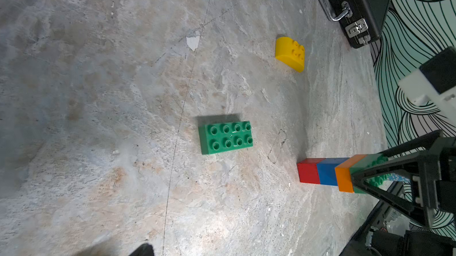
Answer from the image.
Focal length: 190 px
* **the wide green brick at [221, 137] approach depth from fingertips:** 0.141 meters
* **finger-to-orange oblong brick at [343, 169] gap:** 0.209 meters
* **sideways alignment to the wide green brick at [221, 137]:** 0.033 meters left
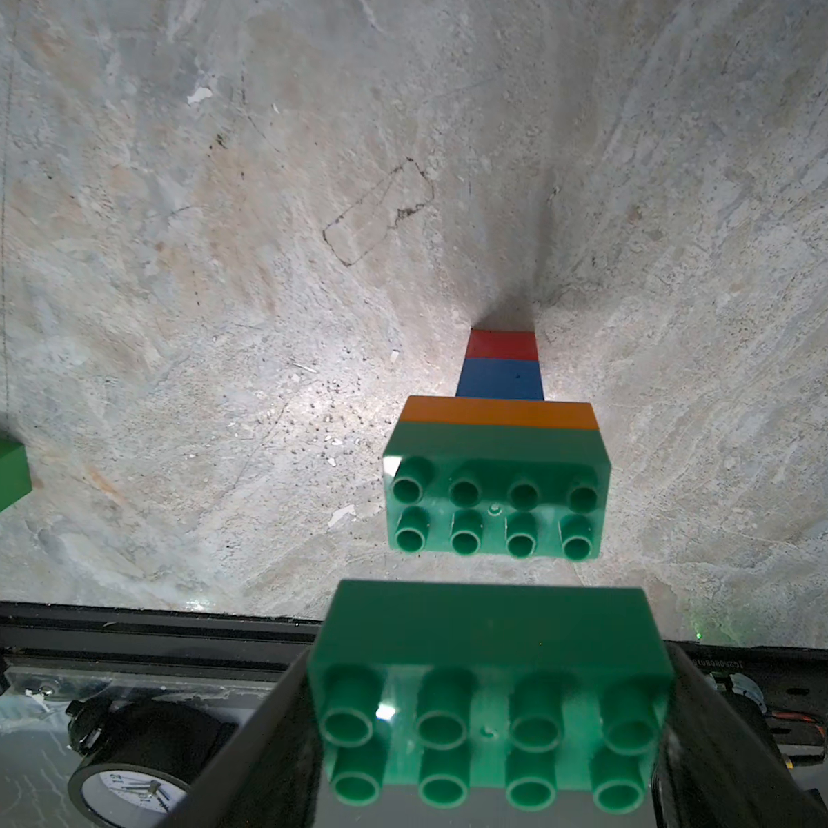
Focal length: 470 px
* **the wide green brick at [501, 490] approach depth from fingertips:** 0.044 meters
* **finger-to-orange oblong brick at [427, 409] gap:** 0.078 meters
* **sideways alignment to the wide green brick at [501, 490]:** 0.004 meters right
